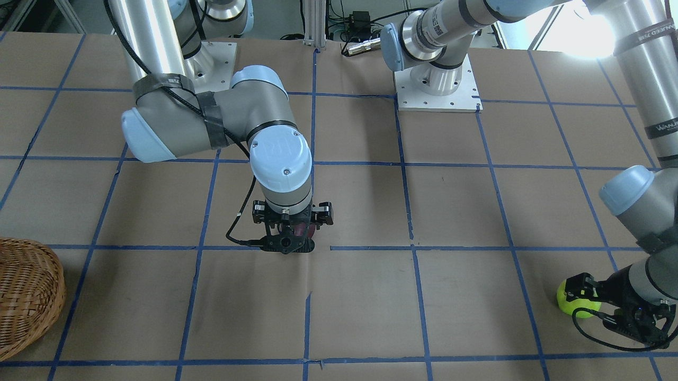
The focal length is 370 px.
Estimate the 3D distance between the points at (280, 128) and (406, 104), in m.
0.691
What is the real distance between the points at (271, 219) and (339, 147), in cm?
45.6
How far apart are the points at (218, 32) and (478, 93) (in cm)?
76.1
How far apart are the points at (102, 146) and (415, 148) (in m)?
0.828
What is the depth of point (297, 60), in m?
1.158
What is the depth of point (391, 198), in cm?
93.5
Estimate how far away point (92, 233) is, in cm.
84.5
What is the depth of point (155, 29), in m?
0.496
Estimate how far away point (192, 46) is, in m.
0.982
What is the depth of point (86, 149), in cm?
95.0
